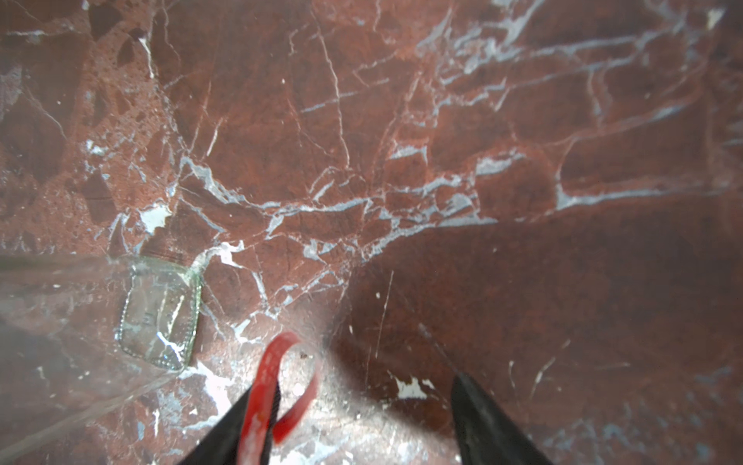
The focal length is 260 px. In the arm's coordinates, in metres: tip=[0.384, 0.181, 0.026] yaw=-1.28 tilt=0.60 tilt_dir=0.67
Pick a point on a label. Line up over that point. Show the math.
Label: at (265, 382)
Going straight down, the gripper lands at: (375, 364)
Gap right in the image ≈ -0.029 m
Gap up in the image ≈ 0.004 m
Image right, in the arm's axes = (cos(yaw), sin(yaw)) = (cos(-1.28), sin(-1.28)) = (0.287, -0.958)
Image up, in the arm's axes = (-sin(yaw), cos(yaw)) = (0.958, 0.287)
Move = gap right · image right + gap up · image up = -0.029 · (0.287, -0.958) + 0.004 · (0.958, 0.287) = (-0.004, 0.029) m
Goal = tip + move = (0.384, 0.181) + (-0.004, 0.029) = (0.380, 0.210) m
Distance to move = √((-0.004)² + 0.029²) = 0.029 m
Lined up before the move (within 0.02 m)? 0.029 ≥ 0.02, so no
